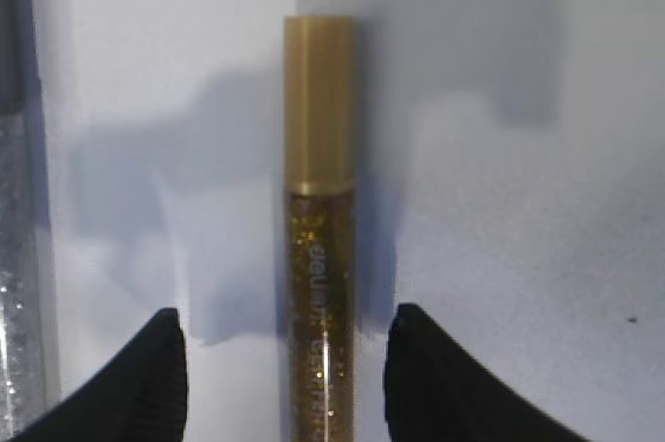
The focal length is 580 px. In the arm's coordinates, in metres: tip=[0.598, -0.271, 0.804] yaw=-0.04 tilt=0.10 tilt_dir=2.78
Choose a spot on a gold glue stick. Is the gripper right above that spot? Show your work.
Gold glue stick: at (320, 294)
Where the gripper would land: (282, 322)
Error right in the image ≈ 0.008 m
Error up in the image ≈ 0.009 m
Image right, in the arm's axes = (cos(yaw), sin(yaw)) = (cos(-0.04), sin(-0.04)) = (0.999, -0.040)
Image up, in the arm's axes = (-sin(yaw), cos(yaw)) = (0.040, 0.999)
Move = error right × image right + error up × image up = 0.008 × (0.999, -0.040) + 0.009 × (0.040, 0.999) = (0.008, 0.009) m
Goal = tip + move = (0.598, -0.271) + (0.008, 0.009) = (0.606, -0.262) m
Distance to move = √(0.008² + 0.009²) = 0.012 m
Lined up (within 0.02 m)? 0.012 < 0.02, so yes
